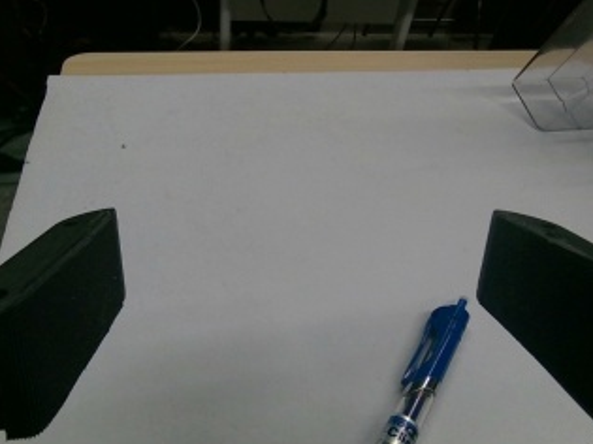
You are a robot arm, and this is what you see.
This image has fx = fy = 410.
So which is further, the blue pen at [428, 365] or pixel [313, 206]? pixel [313, 206]
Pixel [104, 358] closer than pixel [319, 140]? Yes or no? Yes.
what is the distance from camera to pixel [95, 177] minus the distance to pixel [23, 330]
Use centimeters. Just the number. 17.9
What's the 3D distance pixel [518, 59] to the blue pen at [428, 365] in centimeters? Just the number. 47.9
